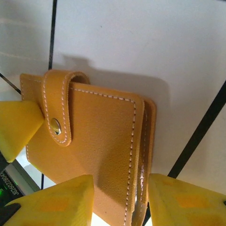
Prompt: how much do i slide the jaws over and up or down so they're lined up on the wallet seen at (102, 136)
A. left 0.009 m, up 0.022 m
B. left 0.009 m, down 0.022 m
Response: A

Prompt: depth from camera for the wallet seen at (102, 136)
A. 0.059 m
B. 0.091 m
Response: B

